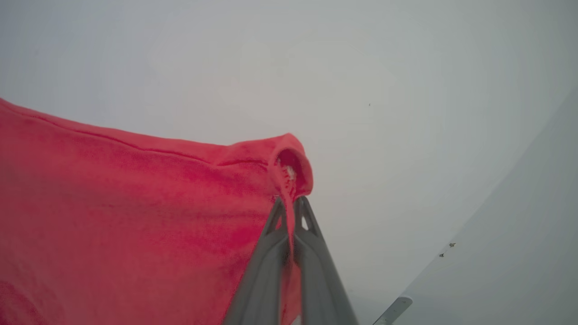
how far is point column 303, row 62 from point column 312, row 65 in real life
Roughly is fine.
Answer: 15 mm
How far is point column 388, row 80 located from point column 370, row 72? Roughly is fine.
Answer: 33 mm
Tell me how far into the scene point column 303, row 62 sits, measured from the camera. Roughly is fine.
Answer: 378 mm
